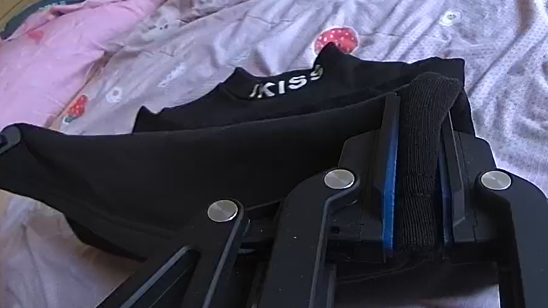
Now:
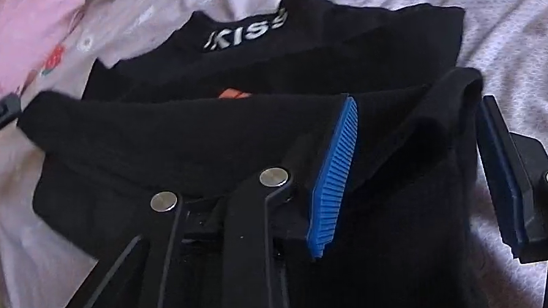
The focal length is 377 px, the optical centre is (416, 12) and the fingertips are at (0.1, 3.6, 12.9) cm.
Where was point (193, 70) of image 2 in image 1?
[243, 115]
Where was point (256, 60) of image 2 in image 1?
[302, 104]
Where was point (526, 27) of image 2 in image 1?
[509, 70]
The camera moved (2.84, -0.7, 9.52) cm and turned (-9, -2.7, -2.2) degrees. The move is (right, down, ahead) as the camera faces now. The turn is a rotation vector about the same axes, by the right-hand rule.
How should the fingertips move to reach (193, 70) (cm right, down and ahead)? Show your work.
In image 1: (243, 115)
Lens distortion: too large to triangulate
Depth by eye ≈ 28.5 cm
Right of the camera ≈ -19.4 cm
Down from the camera ≈ 5.0 cm
From the fingertips = (right, down, depth) − fingertips = (-19.4, 5.0, 28.5) − (0.1, 3.6, 12.9) = (-19.5, 1.4, 15.6) cm
Between the fingers? no
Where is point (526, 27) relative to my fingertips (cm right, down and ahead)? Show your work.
In image 1: (509, 70)
Lens distortion: small
Without the rotation = (509, 70) rotated by (9, 2.7, 2.2) degrees = (526, 15)
Disparity in y = 15 − 27 = -12 px
Pixels from centre = 15 − 12 = 3 px
Depth = (focal length × move down − pixels from centre × move ahead) / disparity = (377 × (-0.7) − 3 × 9.52) / (-12) = (-263.9 − 28.56) / (-12) = -292.46 / (-12) = 24.4 cm
Right of the camera ≈ 7.4 cm
Down from the camera ≈ 1.0 cm
From the fingertips = (right, down, depth) − fingertips = (7.4, 1.0, 24.4) − (0.1, 3.6, 12.9) = (7.3, -2.6, 11.5) cm
Between the fingers? no
